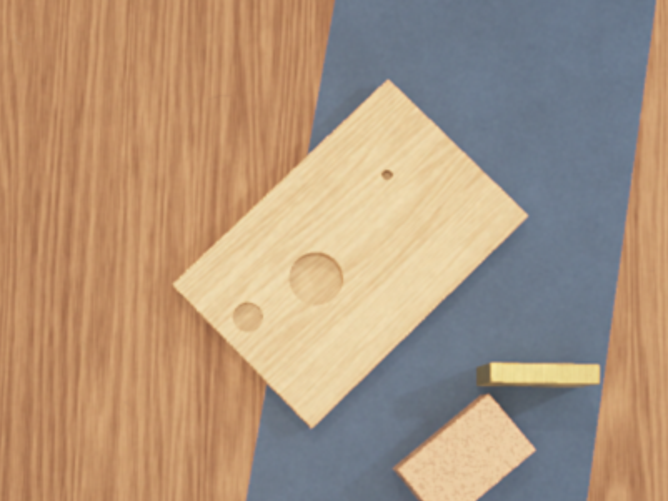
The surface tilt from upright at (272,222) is 90°.
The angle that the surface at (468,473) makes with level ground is 0°.
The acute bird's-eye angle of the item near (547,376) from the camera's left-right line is 0°.
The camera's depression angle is 77°.
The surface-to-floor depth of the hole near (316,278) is 13 millimeters.
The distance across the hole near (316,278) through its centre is 38 millimeters.
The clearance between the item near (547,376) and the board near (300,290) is 51 millimeters.
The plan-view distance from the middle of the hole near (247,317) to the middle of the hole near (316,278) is 56 millimeters.
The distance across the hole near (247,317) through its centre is 21 millimeters.
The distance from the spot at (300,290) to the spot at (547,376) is 180 millimeters.
